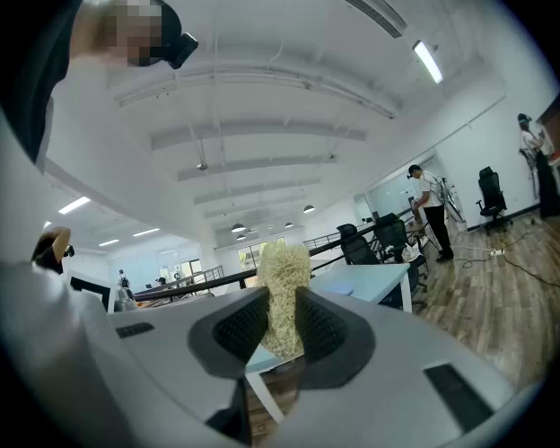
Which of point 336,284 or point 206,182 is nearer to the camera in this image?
point 336,284

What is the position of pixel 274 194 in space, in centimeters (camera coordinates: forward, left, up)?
(630.2, 28.3, 142.6)

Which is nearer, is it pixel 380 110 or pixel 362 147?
pixel 380 110

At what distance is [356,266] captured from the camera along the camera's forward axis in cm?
126.2

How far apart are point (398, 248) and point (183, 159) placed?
4.682m

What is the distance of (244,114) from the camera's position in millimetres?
2141

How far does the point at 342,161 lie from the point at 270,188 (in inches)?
127.55

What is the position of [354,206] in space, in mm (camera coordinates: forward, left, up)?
(5240, -3164, 705)

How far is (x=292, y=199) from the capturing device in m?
7.191

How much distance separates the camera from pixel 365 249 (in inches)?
60.47

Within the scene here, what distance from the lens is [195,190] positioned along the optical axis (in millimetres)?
4197

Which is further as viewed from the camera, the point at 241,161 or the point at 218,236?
the point at 218,236

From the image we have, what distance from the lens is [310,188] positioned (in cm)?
669.3

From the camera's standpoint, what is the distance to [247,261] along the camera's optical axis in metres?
7.372

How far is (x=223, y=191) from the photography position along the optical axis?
4.949 m

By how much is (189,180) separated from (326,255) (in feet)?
23.269

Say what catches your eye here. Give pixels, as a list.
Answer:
- sponge (284,264)

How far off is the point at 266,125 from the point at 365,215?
5.555 meters
